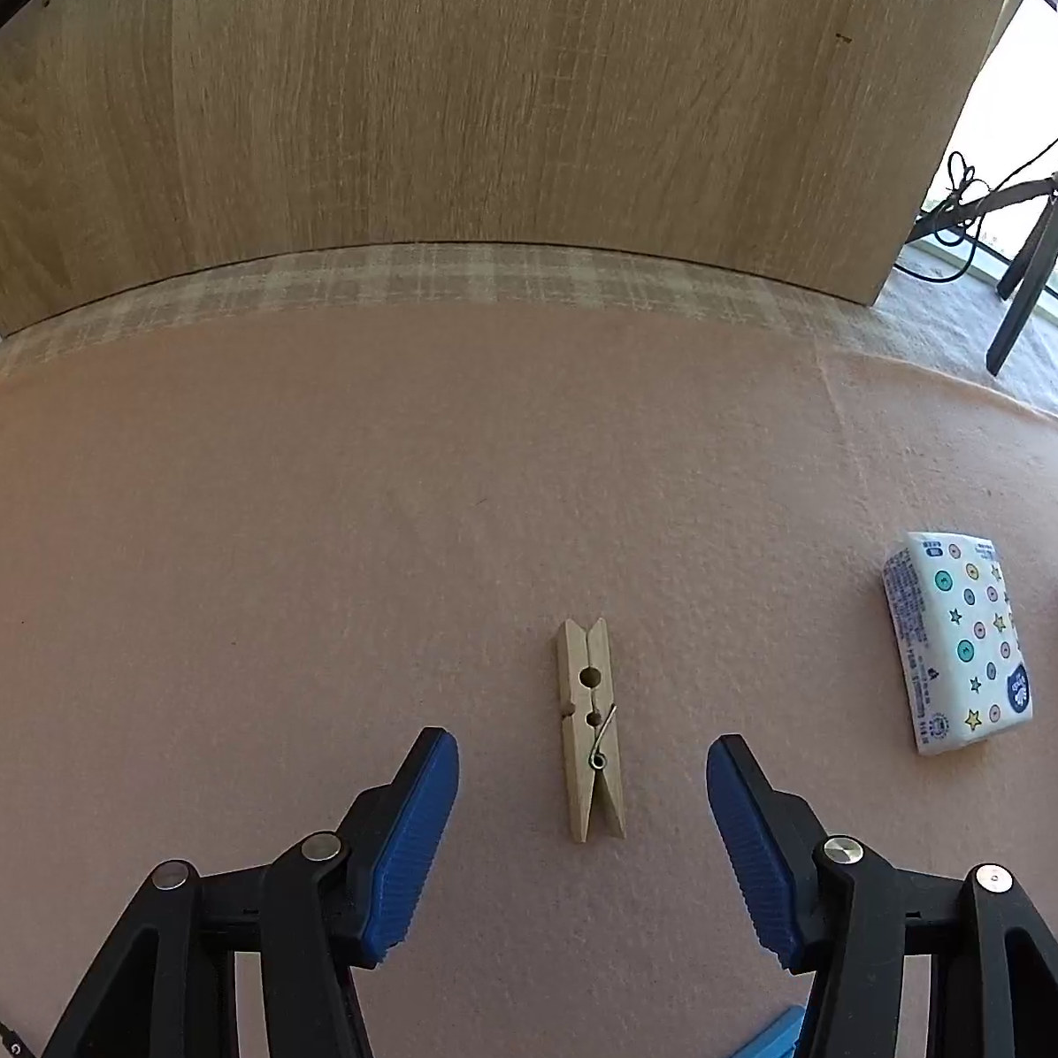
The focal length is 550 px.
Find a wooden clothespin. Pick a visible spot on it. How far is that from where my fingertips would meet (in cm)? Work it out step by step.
Where the fingertips would meet: pixel (581, 738), depth ≈ 13.1 cm
Wooden clothespin: pixel (586, 678), depth ≈ 14.6 cm
Ahead = object depth - fingertip depth = 14.6 - 13.1 = 1.5 cm
Right of the fingertips ≈ 0.1 cm
Down from the fingertips ≈ -1.3 cm
Total distance = sqrt(ahead^2 + right^2 + down^2) = sqrt(1.5^2 + 0.1^2 + (-1.3)^2) = 2.0 cm
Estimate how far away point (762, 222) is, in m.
0.219
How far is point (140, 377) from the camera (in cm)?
16.3
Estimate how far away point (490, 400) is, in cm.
18.4
